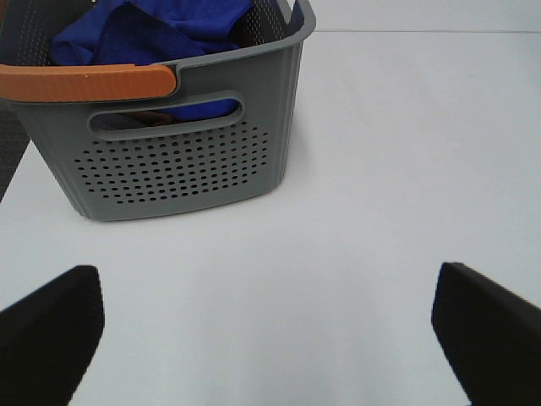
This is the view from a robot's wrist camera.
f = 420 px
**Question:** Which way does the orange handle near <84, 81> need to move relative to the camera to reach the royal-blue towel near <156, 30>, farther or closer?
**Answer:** Farther

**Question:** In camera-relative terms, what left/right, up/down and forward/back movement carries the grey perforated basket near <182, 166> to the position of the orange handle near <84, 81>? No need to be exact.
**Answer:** 5 centimeters to the left; 5 centimeters up; 9 centimeters back

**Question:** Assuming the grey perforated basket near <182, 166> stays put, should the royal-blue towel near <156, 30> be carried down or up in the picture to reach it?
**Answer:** Down

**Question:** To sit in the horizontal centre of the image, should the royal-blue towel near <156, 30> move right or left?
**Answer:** Right

